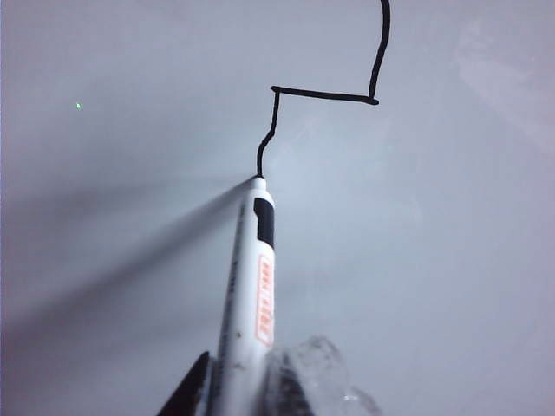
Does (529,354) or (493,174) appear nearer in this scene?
(493,174)

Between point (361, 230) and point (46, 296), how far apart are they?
0.551 feet

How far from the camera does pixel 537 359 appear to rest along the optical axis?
0.749 feet

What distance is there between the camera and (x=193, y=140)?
0.184 m

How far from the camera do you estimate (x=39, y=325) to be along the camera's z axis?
0.214m

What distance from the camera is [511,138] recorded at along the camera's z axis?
0.165 meters

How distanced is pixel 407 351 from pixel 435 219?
0.300 feet

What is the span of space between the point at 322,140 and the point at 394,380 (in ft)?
0.539

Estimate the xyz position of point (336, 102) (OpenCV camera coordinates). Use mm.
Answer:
(23, -44, 169)

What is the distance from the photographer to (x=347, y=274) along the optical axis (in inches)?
8.37

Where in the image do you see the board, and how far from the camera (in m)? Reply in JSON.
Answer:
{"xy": [451, 261], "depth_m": 0.202}

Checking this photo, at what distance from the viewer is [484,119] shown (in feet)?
0.535

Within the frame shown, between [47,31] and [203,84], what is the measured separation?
0.068 metres

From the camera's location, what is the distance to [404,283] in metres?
0.213

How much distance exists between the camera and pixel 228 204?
0.195 m

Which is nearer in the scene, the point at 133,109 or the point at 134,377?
the point at 133,109

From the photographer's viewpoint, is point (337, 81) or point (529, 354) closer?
point (337, 81)

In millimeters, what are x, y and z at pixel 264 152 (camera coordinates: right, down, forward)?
(-8, -25, 183)

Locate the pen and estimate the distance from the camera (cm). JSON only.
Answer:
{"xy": [252, 287], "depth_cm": 11.4}
